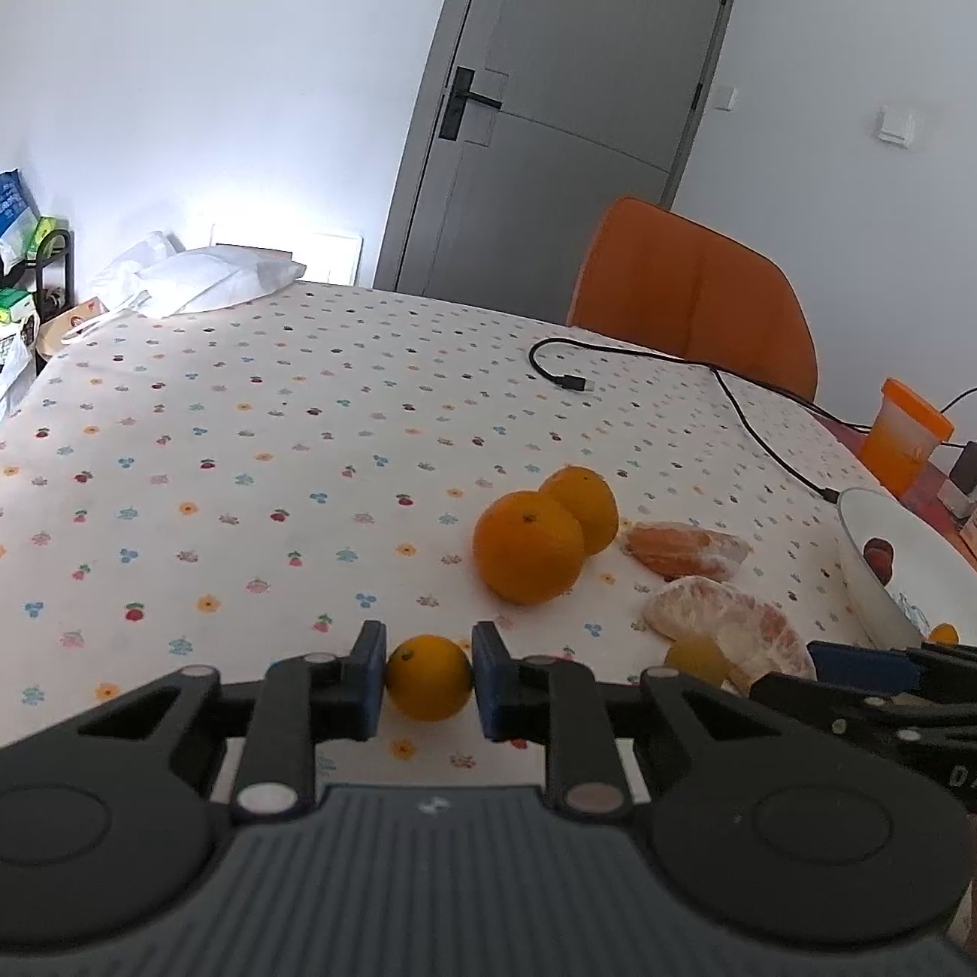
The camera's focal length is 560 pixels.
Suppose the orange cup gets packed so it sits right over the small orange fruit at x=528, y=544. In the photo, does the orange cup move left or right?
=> left
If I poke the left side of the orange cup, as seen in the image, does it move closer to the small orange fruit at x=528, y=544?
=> no
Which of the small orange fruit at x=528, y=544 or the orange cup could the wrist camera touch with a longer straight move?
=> the orange cup
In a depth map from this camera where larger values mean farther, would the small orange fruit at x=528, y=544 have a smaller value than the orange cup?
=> yes
